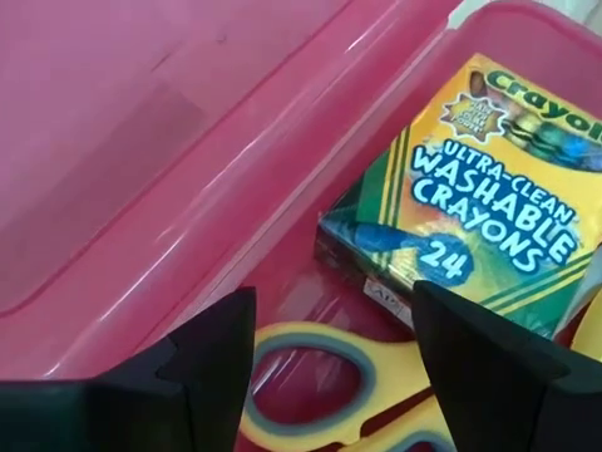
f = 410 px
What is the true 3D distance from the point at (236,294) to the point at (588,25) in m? 0.236 m
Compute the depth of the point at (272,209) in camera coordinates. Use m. 0.158 m
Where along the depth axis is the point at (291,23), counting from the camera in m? 0.195 m
